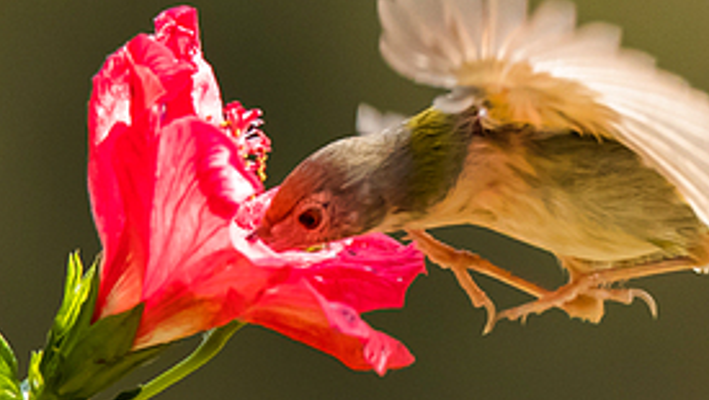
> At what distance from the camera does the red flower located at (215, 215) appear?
184 millimeters
